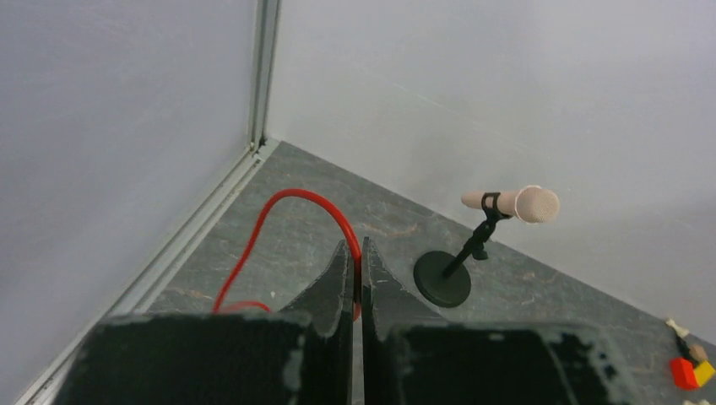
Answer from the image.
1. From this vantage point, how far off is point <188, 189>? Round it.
0.65 metres
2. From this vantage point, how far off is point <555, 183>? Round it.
0.67 metres
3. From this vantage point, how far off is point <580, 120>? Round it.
0.58 metres
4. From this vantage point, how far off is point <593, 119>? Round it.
0.57 metres
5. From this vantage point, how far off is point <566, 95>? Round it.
0.56 metres
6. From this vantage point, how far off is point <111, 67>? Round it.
0.37 metres
